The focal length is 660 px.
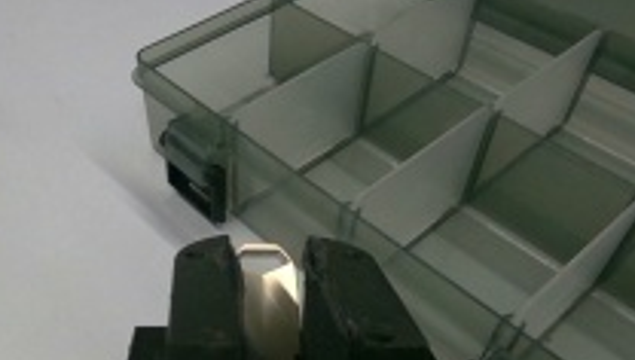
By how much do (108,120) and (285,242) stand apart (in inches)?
3.90

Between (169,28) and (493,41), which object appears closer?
(493,41)

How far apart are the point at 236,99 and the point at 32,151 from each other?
8.4 cm

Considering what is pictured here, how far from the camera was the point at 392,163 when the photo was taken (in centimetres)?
25.2

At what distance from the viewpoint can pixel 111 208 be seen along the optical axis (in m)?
0.23

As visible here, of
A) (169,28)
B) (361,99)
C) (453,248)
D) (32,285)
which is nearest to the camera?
(32,285)

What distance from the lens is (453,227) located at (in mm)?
230

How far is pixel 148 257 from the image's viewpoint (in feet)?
0.69

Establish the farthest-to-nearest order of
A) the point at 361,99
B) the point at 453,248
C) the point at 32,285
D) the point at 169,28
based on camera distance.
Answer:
the point at 169,28
the point at 361,99
the point at 453,248
the point at 32,285

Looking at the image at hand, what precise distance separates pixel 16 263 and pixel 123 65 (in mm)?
115

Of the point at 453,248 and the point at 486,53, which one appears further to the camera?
the point at 486,53

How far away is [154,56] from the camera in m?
0.23

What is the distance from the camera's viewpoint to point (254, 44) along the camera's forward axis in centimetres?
26.3

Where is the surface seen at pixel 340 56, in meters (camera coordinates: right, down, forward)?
(0.006, -0.040, 0.225)

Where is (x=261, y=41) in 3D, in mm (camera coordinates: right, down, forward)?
(-23, -54, 265)

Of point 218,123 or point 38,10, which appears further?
point 38,10

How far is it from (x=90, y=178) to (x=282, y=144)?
0.236ft

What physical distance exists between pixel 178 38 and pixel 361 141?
0.08 m

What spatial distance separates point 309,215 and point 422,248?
5.1 cm

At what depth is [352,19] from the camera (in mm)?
298

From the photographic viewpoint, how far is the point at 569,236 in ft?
0.71

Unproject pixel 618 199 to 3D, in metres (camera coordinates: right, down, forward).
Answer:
(0.082, 0.006, 0.198)

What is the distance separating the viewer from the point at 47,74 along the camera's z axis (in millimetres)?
279
